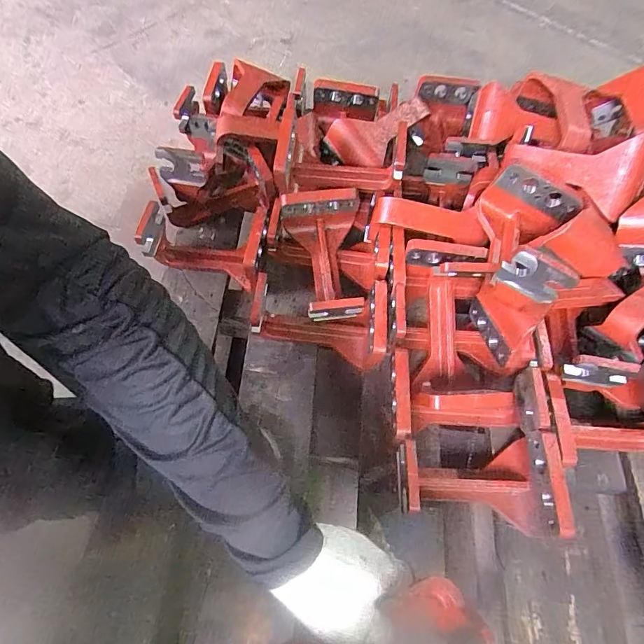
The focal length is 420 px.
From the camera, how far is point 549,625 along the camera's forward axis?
44.9cm

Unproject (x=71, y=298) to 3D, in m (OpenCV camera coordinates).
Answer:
(-0.143, -0.013, 0.242)

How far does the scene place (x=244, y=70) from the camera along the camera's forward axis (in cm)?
74.3

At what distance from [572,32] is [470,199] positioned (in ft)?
3.055

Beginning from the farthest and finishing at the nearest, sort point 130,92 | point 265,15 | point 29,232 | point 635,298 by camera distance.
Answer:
point 265,15 → point 130,92 → point 635,298 → point 29,232

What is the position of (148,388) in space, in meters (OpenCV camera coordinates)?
(-0.108, 0.041, 0.264)

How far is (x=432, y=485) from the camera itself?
483 mm

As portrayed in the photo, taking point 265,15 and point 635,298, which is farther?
point 265,15

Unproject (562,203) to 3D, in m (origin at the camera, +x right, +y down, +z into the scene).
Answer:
(0.301, -0.149, 0.531)

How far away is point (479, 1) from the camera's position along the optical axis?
1.285m

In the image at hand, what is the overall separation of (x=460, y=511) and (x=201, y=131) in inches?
28.31

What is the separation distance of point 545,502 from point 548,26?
1244 millimetres

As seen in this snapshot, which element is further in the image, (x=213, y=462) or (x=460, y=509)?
(x=460, y=509)

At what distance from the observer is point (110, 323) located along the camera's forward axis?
0.247m

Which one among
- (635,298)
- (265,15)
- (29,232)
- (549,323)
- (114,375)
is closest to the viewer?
(29,232)

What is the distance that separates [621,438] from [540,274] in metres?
0.256

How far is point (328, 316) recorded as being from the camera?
546 millimetres

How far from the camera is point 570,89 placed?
2.184 feet

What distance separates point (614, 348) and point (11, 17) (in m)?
1.675

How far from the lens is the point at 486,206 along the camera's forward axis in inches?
22.08

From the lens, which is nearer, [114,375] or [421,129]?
[114,375]

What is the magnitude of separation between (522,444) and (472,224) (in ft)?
0.937

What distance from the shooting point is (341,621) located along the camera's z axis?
289 mm
